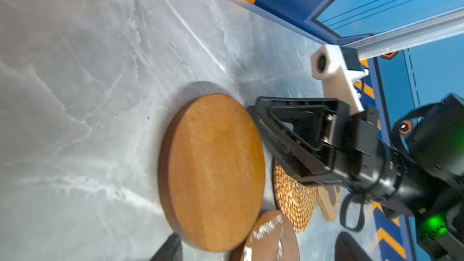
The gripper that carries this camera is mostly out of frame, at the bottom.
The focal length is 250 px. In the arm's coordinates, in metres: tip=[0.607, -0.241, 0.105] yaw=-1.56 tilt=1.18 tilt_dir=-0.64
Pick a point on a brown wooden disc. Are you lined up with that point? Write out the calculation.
Brown wooden disc: pixel (211, 163)
Spot straight below the gripper: (132, 237)
Gap right in the image ≈ 0.043 m
Gap up in the image ≈ 0.042 m
Image right, in the arm's axes = (cos(yaw), sin(yaw)) = (cos(-1.56), sin(-1.56)) = (0.011, -1.000)
Image up, in the arm's axes = (-sin(yaw), cos(yaw)) = (1.000, 0.011)
Move = gap right · image right + gap up · image up = 0.043 · (0.011, -1.000) + 0.042 · (1.000, 0.011) = (0.042, -0.043) m
Target = tip + move = (0.607, -0.241) + (0.042, -0.043) = (0.649, -0.284) m
Distance to move = √(0.042² + (-0.043)²) = 0.060 m
Lined up (within 0.02 m)? 0.060 ≥ 0.02, so no
